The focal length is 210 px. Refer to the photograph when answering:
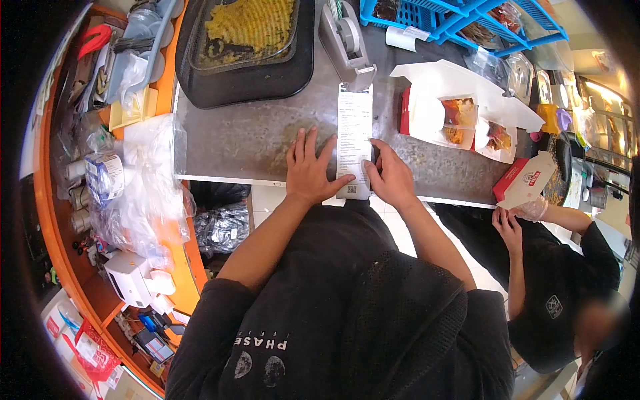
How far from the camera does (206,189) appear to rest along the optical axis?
116.8 cm

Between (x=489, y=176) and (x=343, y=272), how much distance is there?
1.798 feet

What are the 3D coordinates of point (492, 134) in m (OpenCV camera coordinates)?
(0.420, -0.173, 0.399)

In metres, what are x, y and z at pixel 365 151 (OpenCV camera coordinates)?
(0.075, -0.113, 0.462)

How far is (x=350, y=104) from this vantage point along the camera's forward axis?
1.417 feet

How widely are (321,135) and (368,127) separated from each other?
110mm

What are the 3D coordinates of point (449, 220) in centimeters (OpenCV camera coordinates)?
(69.7, 12.1, 109.3)

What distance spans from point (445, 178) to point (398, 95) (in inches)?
9.80

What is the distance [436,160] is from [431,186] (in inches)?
2.77

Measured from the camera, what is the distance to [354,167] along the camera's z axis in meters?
0.472

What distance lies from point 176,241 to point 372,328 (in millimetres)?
587

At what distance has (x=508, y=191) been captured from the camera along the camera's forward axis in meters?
0.435

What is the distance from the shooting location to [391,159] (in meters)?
0.408

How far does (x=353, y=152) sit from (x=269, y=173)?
202 millimetres

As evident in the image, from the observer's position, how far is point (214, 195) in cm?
116.1

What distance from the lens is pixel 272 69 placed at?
1.278ft

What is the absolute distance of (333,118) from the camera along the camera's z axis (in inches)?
17.24

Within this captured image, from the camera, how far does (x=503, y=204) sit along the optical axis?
44.8cm

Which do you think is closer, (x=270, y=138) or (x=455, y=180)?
(x=270, y=138)
